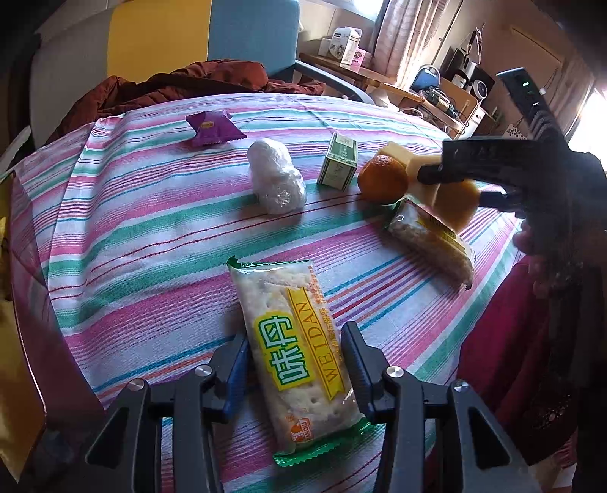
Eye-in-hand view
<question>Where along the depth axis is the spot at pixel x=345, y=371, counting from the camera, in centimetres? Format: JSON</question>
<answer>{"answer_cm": 10.2}</answer>
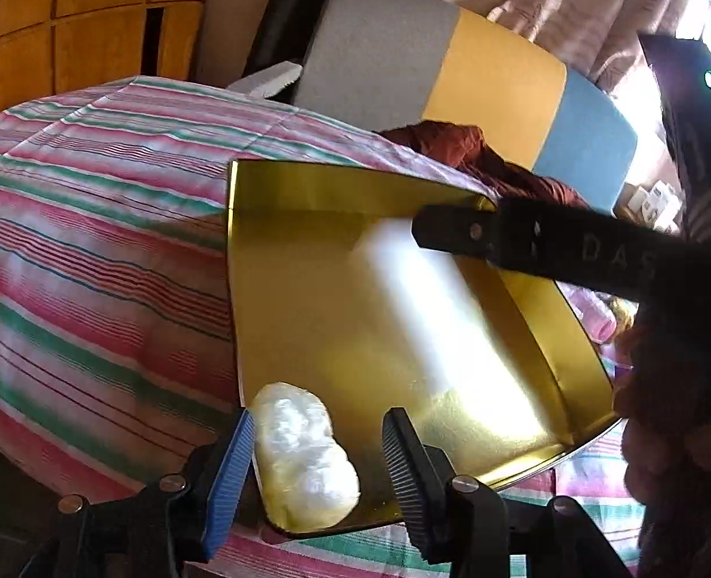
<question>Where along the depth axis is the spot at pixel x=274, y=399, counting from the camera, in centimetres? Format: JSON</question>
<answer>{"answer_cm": 16.1}</answer>
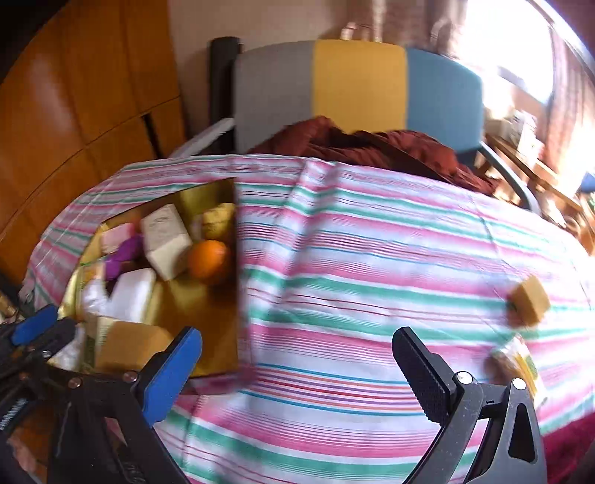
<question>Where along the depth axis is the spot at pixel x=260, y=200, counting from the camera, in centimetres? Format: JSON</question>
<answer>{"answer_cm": 35.9}</answer>
